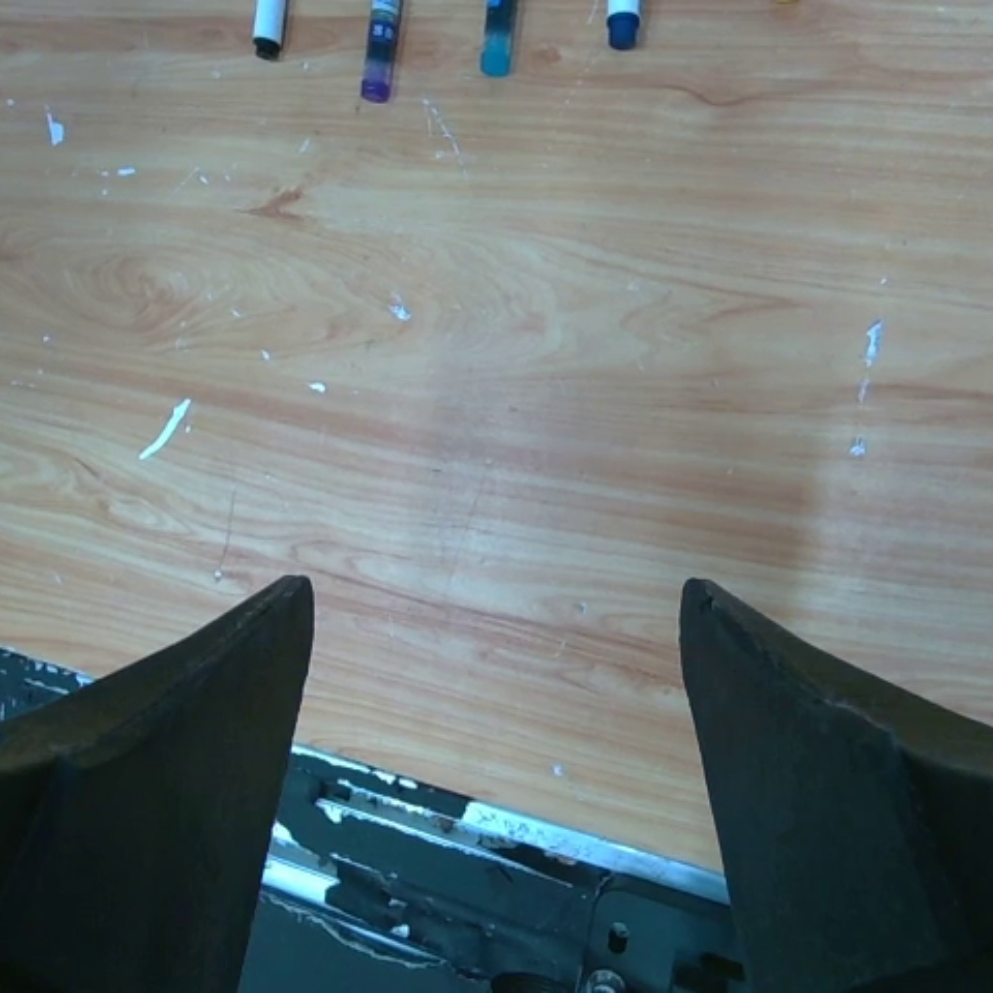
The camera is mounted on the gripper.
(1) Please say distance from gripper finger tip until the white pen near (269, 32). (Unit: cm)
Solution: approximately 24.9 centimetres
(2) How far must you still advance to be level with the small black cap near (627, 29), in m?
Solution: approximately 0.196 metres
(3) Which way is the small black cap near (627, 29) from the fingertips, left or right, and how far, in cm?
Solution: right by 4.7 centimetres
